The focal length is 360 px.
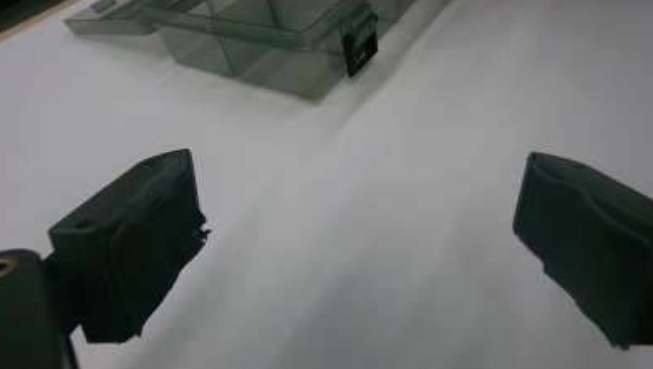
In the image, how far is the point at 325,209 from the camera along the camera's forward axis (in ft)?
0.50

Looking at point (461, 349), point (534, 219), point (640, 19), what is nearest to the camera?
point (534, 219)

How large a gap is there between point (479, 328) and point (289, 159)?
10.8 centimetres

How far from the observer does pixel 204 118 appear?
0.21m

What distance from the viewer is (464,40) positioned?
216 mm

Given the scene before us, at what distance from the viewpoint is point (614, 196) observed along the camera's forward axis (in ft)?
0.23

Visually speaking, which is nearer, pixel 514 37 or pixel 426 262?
pixel 426 262

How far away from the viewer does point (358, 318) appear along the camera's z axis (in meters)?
0.12

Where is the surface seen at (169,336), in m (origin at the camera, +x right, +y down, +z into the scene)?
(-0.055, 0.054, 0.127)

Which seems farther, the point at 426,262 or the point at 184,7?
the point at 184,7

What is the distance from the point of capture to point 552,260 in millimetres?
82

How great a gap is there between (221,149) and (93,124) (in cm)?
9.8

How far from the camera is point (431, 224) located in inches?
5.47

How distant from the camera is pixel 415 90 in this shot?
0.634ft

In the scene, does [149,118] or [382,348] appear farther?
[149,118]

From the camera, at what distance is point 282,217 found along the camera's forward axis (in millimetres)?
153

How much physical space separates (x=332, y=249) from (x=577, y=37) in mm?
189

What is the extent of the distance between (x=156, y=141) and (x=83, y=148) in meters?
0.05

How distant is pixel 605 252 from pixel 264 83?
7.36 inches

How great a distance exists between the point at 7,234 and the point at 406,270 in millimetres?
186

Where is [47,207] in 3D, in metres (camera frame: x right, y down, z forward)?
(-0.140, 0.012, 0.180)

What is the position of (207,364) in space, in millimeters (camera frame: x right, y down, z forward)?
(-39, 59, 119)

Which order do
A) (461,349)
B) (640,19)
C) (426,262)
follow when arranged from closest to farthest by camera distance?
1. (461,349)
2. (426,262)
3. (640,19)
